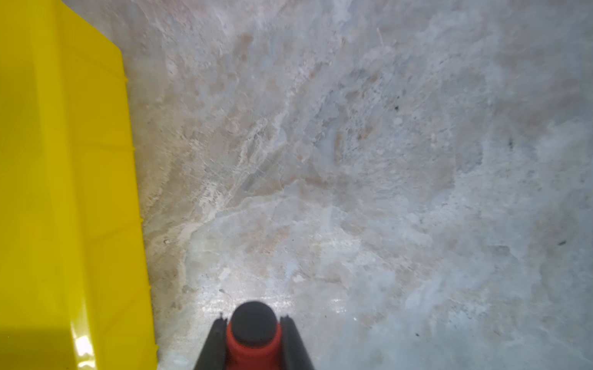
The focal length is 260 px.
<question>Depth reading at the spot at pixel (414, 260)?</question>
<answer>197 mm.</answer>
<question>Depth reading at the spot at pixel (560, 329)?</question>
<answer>214 mm.</answer>
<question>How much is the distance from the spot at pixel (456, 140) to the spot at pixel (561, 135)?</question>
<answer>66 mm.</answer>
